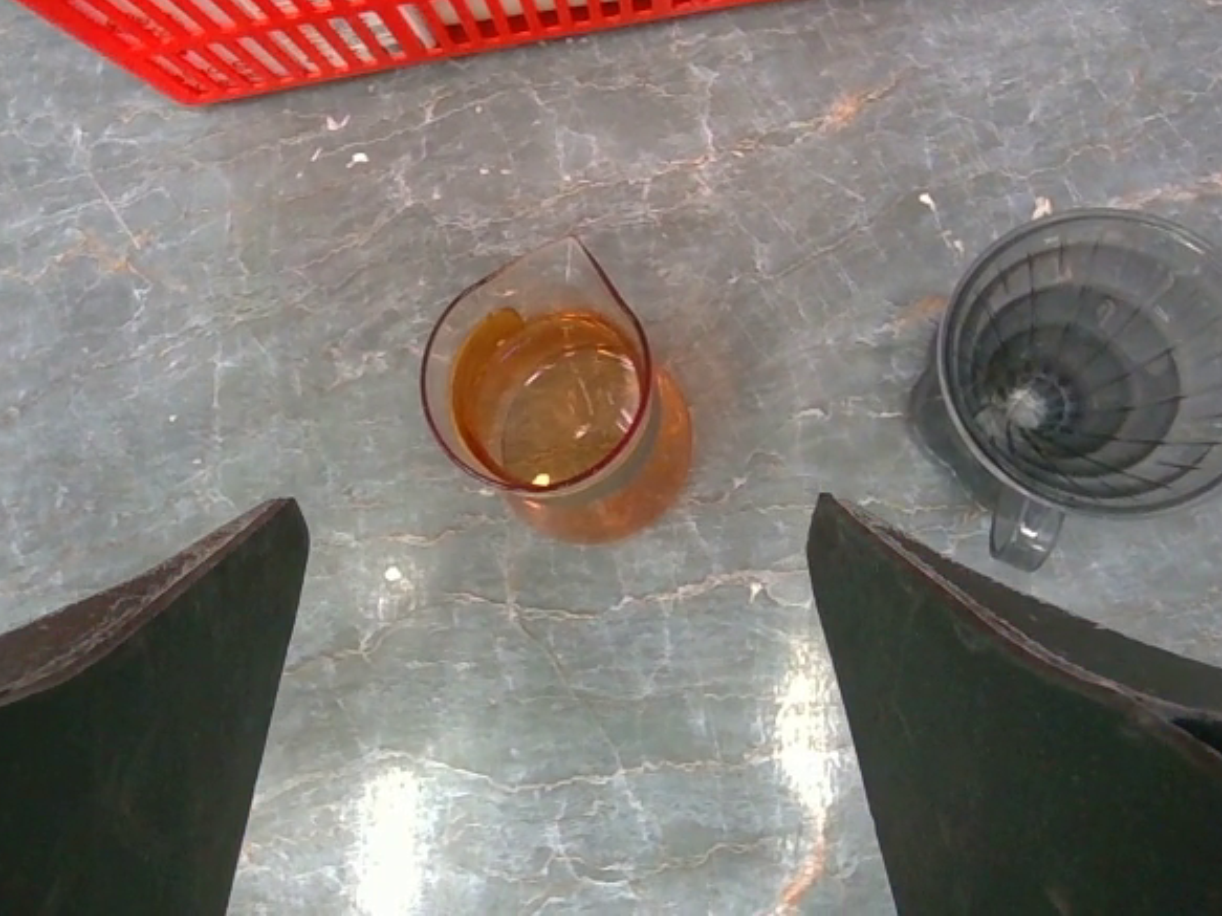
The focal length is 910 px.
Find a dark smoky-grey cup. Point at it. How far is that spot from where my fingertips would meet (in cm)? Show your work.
Where the fingertips would meet: pixel (553, 521), depth ≈ 14.9 cm
Dark smoky-grey cup: pixel (1107, 361), depth ≈ 34.2 cm
Ahead = object depth - fingertip depth = 34.2 - 14.9 = 19.3 cm
Right of the fingertips ≈ 20.8 cm
Down from the fingertips ≈ -3.8 cm
Straight-line distance = sqrt(ahead^2 + right^2 + down^2) = sqrt(19.3^2 + 20.8^2 + (-3.8)^2) = 28.6 cm
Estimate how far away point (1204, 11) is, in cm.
39.2
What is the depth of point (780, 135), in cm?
41.3
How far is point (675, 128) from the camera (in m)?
0.421
